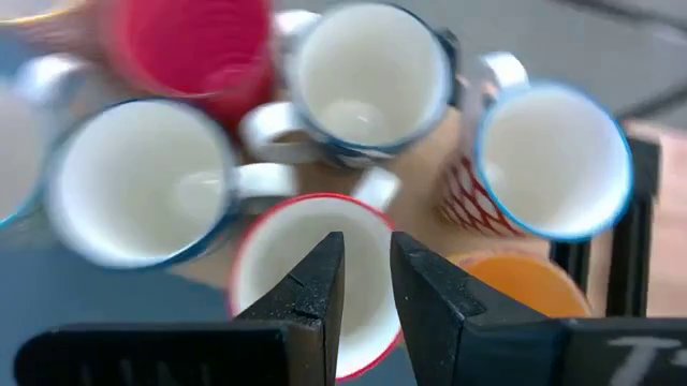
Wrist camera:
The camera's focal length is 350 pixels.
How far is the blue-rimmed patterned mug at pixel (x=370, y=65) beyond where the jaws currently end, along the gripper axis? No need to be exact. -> About 12 cm along the axis.
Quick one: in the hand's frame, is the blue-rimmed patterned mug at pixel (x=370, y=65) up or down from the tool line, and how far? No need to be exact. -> Shift 5 cm up.
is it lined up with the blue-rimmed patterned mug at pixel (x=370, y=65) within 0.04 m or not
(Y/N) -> N.
